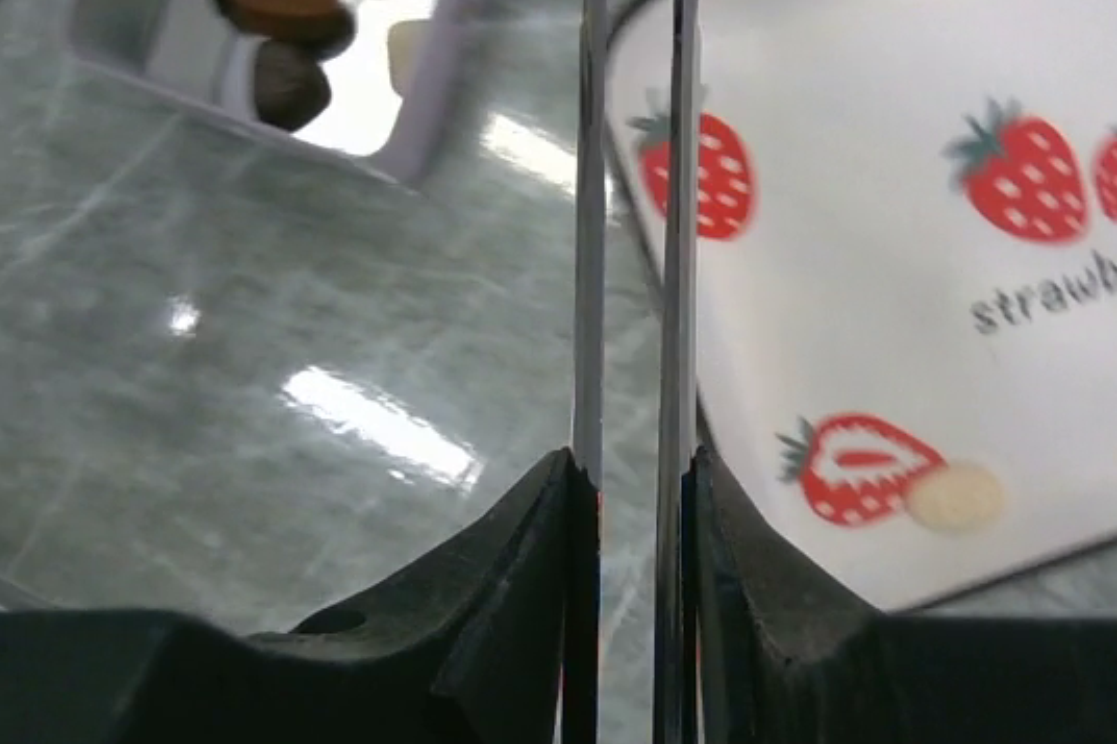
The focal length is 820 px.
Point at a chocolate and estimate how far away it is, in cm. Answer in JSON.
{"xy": [292, 88], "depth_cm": 30.2}
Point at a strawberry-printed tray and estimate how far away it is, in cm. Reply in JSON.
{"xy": [1005, 271], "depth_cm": 33.4}
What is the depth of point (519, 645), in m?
0.088
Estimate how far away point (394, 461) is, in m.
0.332
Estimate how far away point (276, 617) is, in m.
0.334
